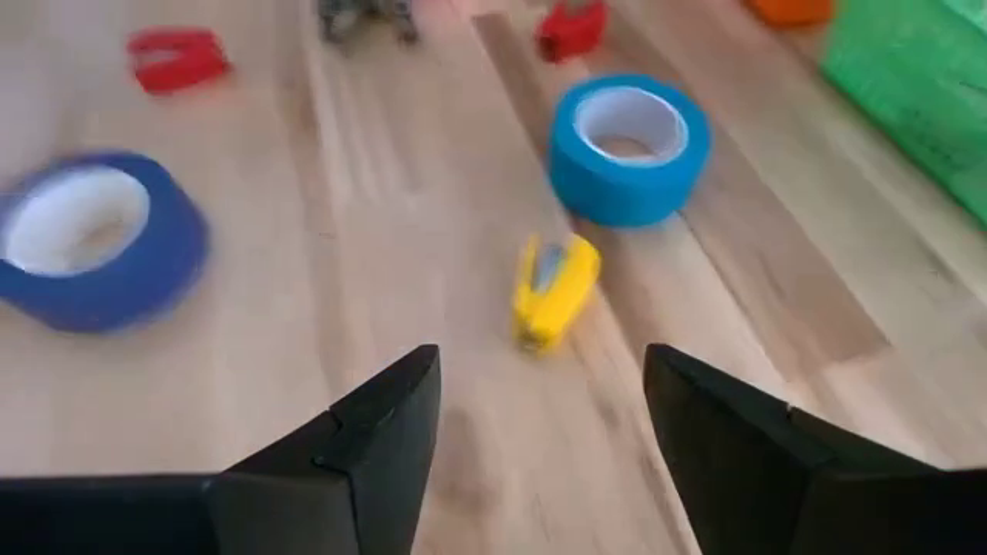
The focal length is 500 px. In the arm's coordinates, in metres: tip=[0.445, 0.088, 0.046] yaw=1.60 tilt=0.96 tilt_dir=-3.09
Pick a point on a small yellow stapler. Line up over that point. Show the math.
Small yellow stapler: pixel (554, 289)
Where the gripper would land: (545, 436)
Error right in the image ≈ 0.004 m
Error up in the image ≈ 0.042 m
Image right, in the arm's axes = (cos(yaw), sin(yaw)) = (cos(1.60), sin(1.60)) = (-0.029, 1.000)
Image up, in the arm's axes = (-sin(yaw), cos(yaw)) = (-1.000, -0.029)
Move = error right · image right + error up · image up = 0.004 · (-0.029, 1.000) + 0.042 · (-1.000, -0.029) = (-0.042, 0.003) m
Target = tip + move = (0.445, 0.088) + (-0.042, 0.003) = (0.403, 0.091) m
Distance to move = √((-0.042)² + 0.003²) = 0.042 m
Lined up already (within 0.02 m)? 0.042 ≥ 0.02, so no
